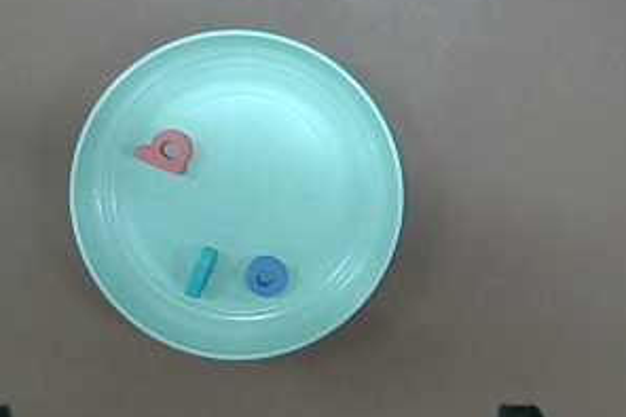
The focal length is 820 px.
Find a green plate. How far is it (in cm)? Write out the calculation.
Position in the image: (290, 178)
Endpoints: (70, 195), (402, 195)
Size in the image = 402 - 70 = 332 px
Physical size: about 19.8 cm
Depth = focal length * physical size / size in the image = 820 * 19.8 / 332 = 48.9 cm
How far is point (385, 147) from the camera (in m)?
0.486
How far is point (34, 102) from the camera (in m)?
0.510
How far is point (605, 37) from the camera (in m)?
0.503
